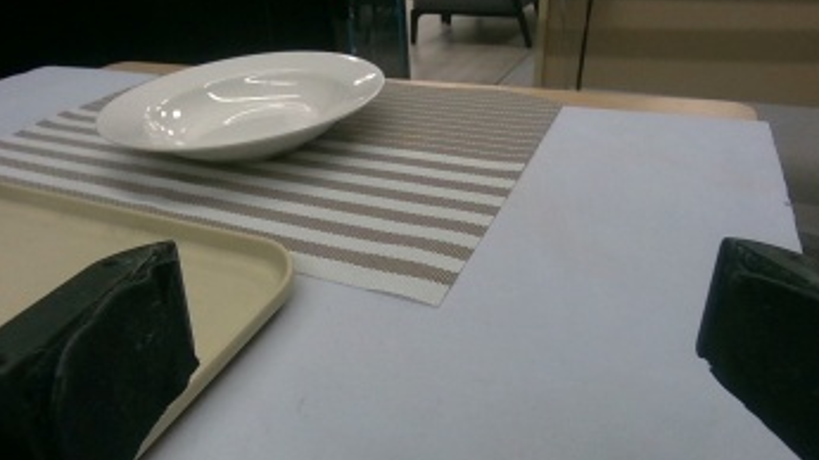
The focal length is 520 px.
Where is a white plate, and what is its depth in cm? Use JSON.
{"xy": [231, 110], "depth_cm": 44.0}
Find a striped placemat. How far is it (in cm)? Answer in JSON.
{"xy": [378, 202], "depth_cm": 31.3}
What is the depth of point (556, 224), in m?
0.282
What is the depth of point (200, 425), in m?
0.191
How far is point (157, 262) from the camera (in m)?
0.080
